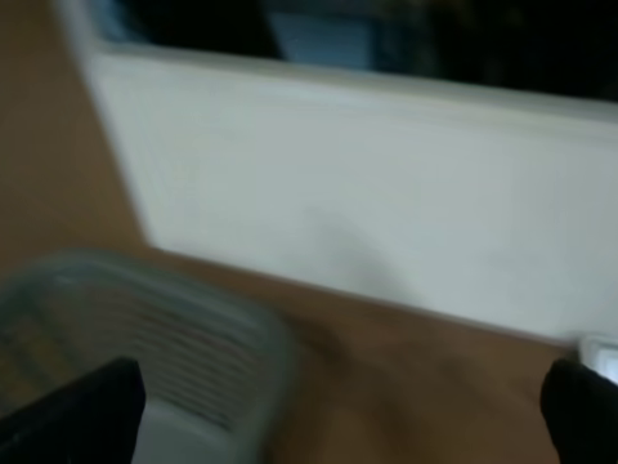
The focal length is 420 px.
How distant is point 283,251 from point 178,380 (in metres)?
0.28

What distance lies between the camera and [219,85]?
22.71 inches

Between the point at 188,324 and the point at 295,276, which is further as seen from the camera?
the point at 295,276

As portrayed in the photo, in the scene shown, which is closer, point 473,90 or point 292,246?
point 473,90

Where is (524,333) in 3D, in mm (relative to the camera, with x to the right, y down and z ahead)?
(357, 167, 662)

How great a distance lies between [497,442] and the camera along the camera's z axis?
0.55m

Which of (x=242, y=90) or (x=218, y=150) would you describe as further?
(x=218, y=150)

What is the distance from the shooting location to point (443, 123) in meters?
0.50

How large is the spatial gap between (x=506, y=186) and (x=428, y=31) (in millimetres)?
213

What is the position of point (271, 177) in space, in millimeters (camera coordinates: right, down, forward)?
(-56, -82, 638)

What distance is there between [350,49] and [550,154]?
0.27m

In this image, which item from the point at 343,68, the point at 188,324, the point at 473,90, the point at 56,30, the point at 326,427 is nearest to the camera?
the point at 188,324

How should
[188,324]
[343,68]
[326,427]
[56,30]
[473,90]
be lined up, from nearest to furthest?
[188,324]
[473,90]
[343,68]
[326,427]
[56,30]

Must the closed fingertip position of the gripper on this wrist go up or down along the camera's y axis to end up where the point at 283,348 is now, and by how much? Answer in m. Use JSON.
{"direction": "down", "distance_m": 0.068}

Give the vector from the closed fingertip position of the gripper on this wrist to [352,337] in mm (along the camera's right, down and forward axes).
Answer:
(65, 139, 590)

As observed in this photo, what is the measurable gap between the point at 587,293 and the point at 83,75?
31.63 inches

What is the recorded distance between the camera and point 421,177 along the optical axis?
1.811ft

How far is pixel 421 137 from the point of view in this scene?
1.700ft

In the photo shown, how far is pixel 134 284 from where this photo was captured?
417 mm

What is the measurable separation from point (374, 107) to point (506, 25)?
0.17 m

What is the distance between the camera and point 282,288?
2.532 ft

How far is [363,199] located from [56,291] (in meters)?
0.39

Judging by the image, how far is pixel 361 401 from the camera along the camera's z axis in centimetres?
59.9

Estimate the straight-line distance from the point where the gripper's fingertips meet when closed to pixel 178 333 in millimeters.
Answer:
381

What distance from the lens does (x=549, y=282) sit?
1.916ft

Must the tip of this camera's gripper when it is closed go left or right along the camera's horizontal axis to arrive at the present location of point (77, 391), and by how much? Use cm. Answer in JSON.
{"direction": "left", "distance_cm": 4.8}

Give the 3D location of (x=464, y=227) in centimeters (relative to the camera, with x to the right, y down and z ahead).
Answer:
(22.0, -0.6, 57.7)
